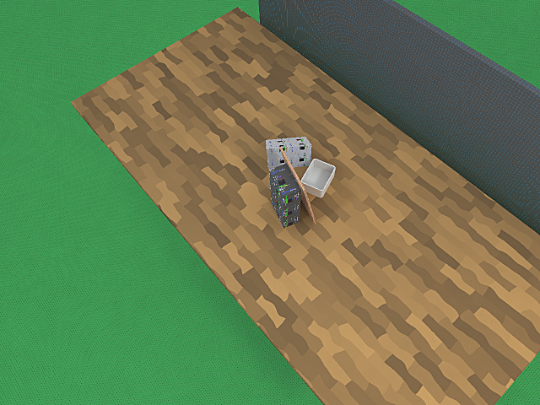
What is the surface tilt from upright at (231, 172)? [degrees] 90
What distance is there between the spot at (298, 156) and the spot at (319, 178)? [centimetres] 8.4
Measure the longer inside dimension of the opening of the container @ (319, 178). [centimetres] 8.1
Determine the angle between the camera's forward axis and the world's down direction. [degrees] 30
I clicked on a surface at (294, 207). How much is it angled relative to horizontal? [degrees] 90
